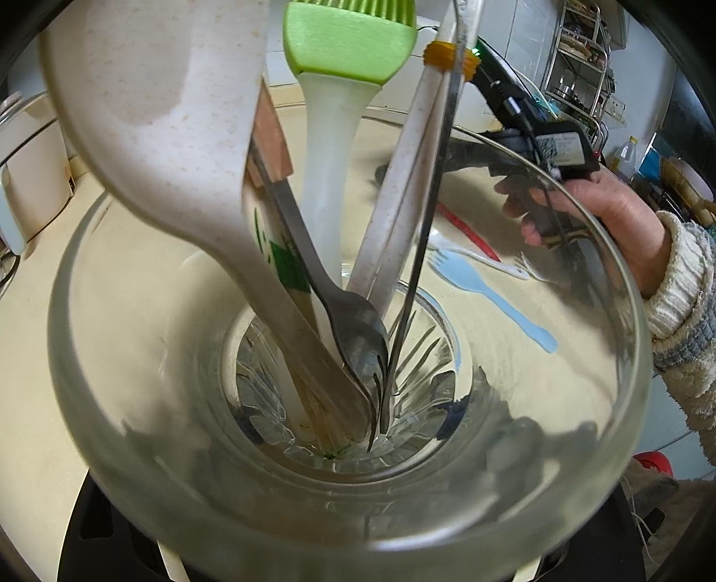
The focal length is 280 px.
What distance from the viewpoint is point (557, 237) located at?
14.3 centimetres

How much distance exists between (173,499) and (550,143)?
253mm

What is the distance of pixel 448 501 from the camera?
92 mm

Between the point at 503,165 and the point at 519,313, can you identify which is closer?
the point at 503,165

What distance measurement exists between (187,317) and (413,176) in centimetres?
14.0

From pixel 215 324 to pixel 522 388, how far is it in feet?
0.573

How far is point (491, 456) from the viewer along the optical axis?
0.105 metres

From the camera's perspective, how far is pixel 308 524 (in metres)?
0.084

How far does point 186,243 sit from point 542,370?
257 mm

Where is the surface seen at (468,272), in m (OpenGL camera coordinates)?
(0.081, 0.020, -0.179)

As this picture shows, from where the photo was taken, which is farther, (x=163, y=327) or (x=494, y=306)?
(x=494, y=306)

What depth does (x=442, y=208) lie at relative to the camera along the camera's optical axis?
228 mm

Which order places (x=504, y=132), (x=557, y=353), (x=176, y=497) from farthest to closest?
(x=557, y=353), (x=504, y=132), (x=176, y=497)

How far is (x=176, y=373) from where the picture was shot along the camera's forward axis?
117mm

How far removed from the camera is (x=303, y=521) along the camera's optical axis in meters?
0.084

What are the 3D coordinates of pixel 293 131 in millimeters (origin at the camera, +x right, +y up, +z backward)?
(-82, 237, -326)

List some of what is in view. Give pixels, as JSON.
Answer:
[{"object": "clear glass jar", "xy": [581, 430]}]

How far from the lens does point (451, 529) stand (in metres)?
0.084
